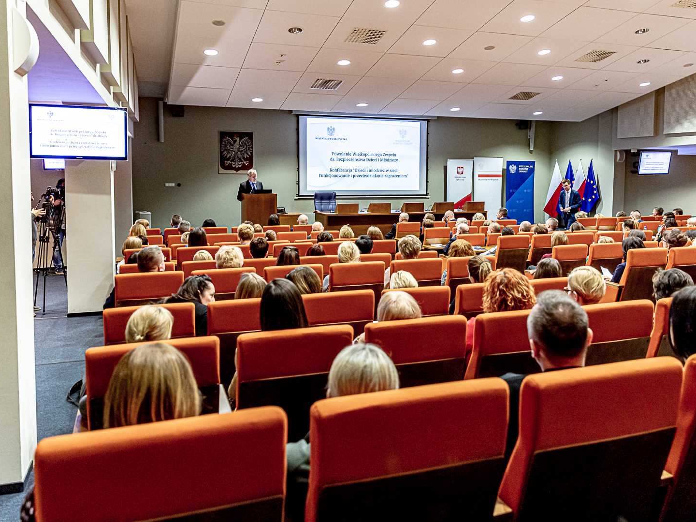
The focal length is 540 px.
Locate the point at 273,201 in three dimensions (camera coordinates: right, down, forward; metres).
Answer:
(-1.52, -1.21, 11.19)

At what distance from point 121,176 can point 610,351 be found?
1070 centimetres

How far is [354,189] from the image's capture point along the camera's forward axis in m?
15.4

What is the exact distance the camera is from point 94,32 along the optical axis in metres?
5.22

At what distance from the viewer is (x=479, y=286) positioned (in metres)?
3.58

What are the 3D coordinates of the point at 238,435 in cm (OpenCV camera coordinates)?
(-26, 41, 129)

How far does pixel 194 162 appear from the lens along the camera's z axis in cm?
1424

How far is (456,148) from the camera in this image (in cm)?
1639

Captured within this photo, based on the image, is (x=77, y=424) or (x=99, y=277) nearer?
(x=77, y=424)

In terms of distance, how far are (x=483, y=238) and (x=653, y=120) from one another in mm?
9586

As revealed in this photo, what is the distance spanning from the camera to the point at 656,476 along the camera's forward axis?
168 centimetres

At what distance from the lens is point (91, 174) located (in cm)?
650

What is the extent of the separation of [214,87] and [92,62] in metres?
6.35

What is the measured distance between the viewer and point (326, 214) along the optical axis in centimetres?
1267

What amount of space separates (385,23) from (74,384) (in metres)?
7.16

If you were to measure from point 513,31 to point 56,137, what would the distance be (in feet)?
24.3

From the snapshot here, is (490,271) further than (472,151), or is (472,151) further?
(472,151)

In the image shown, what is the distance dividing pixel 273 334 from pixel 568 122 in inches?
671

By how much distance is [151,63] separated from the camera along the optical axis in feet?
37.2

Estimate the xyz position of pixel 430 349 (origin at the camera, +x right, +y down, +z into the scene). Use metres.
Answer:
(0.39, 0.42, 2.55)

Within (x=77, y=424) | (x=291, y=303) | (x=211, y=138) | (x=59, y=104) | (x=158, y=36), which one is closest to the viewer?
(x=77, y=424)

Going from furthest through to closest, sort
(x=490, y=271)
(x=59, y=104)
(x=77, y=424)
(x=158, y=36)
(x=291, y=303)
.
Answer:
(x=158, y=36)
(x=59, y=104)
(x=490, y=271)
(x=291, y=303)
(x=77, y=424)

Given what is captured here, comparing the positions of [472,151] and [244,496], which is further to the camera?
[472,151]
